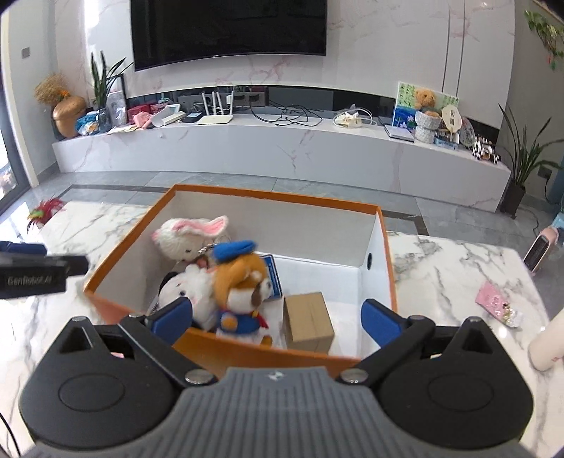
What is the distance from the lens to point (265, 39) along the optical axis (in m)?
1.12

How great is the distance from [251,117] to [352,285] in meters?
1.32

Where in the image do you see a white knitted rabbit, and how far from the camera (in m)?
(189,234), 0.317 m

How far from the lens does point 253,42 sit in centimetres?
113.7

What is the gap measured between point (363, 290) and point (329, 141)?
3.651 feet

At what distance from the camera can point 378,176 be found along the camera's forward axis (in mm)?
1356

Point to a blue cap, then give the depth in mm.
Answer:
[234, 251], 268 mm

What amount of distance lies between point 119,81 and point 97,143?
0.49 m

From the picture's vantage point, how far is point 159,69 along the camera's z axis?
1378mm

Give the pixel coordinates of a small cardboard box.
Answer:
(307, 321)

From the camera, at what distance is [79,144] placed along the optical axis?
1560 millimetres

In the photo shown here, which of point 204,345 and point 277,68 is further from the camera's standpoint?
point 277,68

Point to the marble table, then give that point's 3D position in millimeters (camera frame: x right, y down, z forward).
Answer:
[451,268], at (310, 56, 395)

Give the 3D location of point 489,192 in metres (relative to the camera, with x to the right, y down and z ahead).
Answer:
(1.288, -0.274, 1.212)

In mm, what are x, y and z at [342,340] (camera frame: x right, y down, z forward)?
(80, 129, 305)

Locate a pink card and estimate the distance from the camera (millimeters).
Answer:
(494, 299), 328 millimeters

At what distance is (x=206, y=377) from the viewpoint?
0.06m

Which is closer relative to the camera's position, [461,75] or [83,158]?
[461,75]

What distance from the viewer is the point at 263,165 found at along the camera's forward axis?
1.45m

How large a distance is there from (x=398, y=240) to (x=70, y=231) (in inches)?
27.87

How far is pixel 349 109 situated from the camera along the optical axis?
4.640 ft

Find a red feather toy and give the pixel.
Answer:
(44, 210)

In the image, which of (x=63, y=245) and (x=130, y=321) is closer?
(x=130, y=321)
